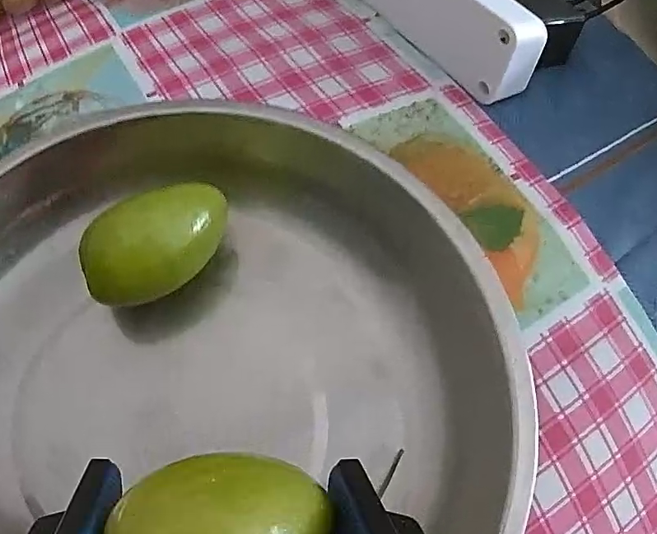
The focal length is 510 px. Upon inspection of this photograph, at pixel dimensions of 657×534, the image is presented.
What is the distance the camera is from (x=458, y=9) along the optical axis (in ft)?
0.711

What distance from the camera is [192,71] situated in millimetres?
232

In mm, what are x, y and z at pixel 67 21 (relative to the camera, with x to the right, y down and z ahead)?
(-148, -158, 255)

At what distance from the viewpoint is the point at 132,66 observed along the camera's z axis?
0.234 m

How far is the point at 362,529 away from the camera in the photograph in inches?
3.33

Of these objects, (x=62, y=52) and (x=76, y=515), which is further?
(x=62, y=52)

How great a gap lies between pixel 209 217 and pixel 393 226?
6.1 centimetres

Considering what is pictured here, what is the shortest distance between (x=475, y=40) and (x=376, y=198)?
4.44 inches

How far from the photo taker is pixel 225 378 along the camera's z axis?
0.163m

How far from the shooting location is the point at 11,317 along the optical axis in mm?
164

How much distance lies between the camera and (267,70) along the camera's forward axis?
0.771ft

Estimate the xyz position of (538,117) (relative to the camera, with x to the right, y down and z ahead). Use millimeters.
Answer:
(109, -78, 235)

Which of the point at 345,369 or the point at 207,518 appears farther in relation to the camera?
the point at 345,369

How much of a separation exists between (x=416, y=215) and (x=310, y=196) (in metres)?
0.041

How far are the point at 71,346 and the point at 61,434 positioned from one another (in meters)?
0.033

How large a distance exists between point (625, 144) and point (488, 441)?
0.193m

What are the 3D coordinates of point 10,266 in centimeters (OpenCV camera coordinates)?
(-12.3, -0.4, 17.0)

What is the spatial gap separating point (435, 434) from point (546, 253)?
0.091 meters

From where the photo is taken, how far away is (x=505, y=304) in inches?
5.78

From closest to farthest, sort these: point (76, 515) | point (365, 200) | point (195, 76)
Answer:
point (76, 515) → point (365, 200) → point (195, 76)

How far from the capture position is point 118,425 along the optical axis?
152mm

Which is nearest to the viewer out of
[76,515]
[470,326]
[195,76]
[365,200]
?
[76,515]

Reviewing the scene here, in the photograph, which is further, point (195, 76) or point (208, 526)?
point (195, 76)
